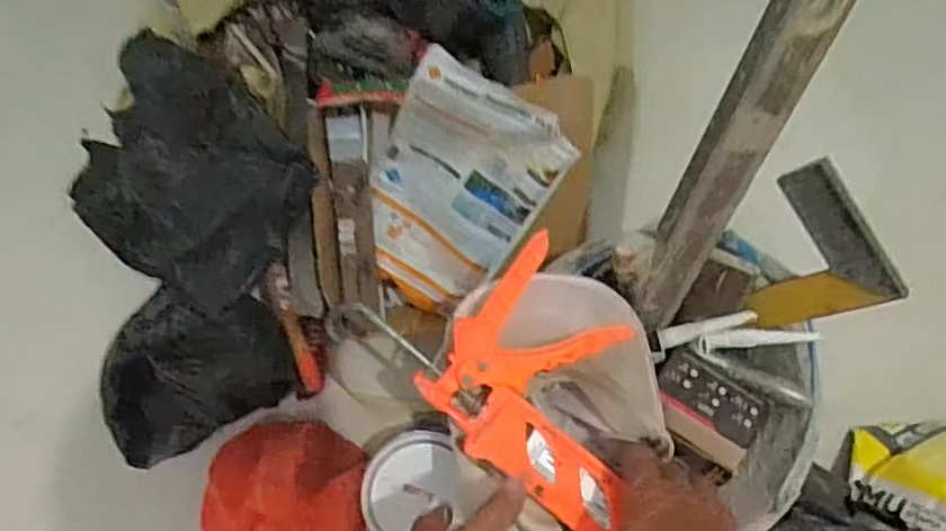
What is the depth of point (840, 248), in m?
0.580
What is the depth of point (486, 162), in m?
0.658
